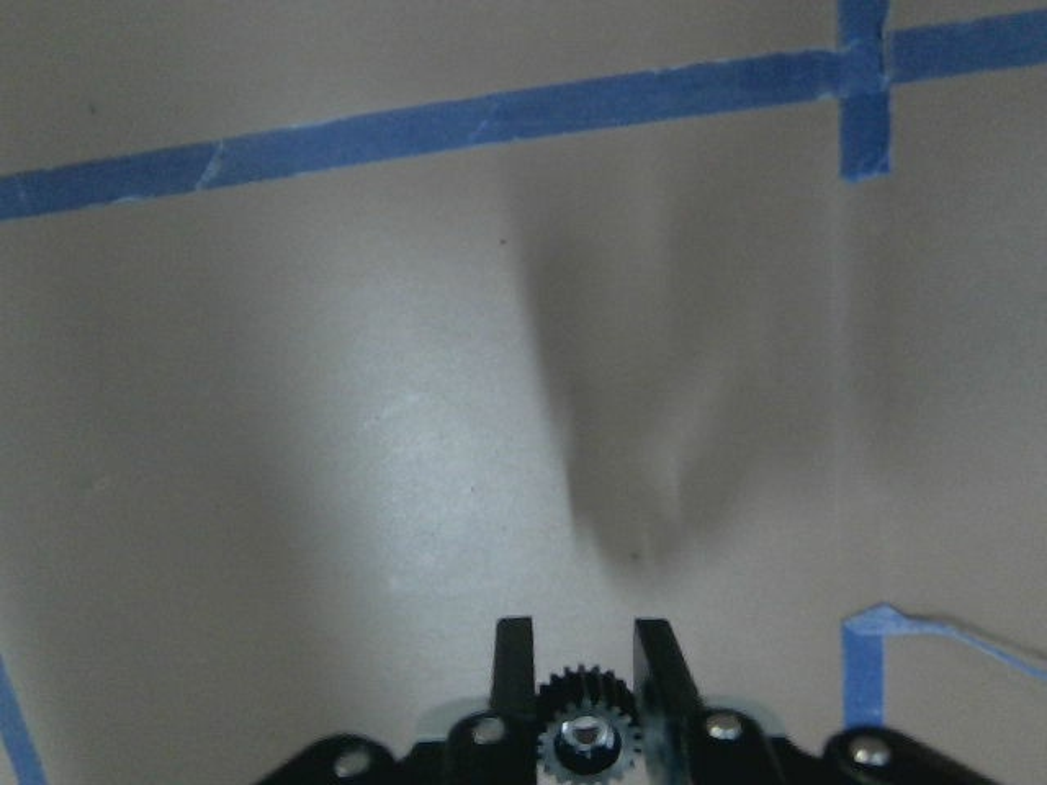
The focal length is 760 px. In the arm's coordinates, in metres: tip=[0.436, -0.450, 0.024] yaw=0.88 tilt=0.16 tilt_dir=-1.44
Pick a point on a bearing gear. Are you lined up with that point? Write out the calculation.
Bearing gear: at (586, 707)
Where the gripper would land: (582, 666)
Error right in the picture ≈ 0.001 m
Error up in the picture ≈ -0.004 m
Picture right, in the arm's axes = (cos(yaw), sin(yaw)) = (cos(0.88), sin(0.88)) = (0.637, 0.771)
Picture up, in the arm's axes = (-sin(yaw), cos(yaw)) = (-0.771, 0.637)
Move = error right × picture right + error up × picture up = 0.001 × (0.637, 0.771) + (-0.004) × (-0.771, 0.637) = (0.004, -0.002) m
Target = tip + move = (0.436, -0.450) + (0.004, -0.002) = (0.440, -0.452) m
Length of the move = √(0.004² + (-0.002)²) = 0.004 m
Lined up (within 0.02 m)? 0.004 < 0.02, so yes
